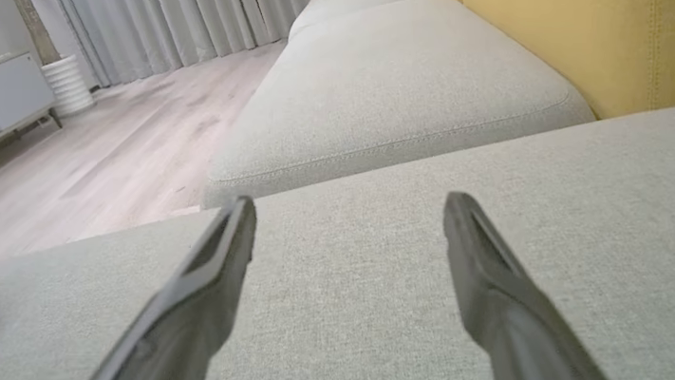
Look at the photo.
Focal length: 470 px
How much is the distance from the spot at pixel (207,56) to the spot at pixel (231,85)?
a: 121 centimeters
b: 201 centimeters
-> a
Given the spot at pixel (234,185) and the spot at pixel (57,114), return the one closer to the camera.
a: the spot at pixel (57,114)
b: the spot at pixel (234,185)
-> b
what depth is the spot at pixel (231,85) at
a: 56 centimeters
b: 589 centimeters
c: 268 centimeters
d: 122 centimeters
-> c
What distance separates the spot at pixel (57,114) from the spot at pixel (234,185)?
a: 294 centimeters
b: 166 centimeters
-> a
